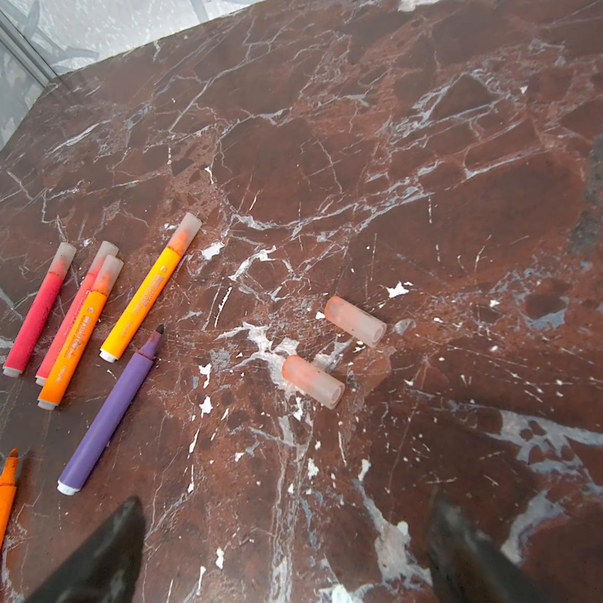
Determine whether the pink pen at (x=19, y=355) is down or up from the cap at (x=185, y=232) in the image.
down

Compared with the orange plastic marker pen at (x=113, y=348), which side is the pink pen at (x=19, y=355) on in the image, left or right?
left

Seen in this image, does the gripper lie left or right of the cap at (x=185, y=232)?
right

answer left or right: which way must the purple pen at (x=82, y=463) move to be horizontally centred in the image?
right

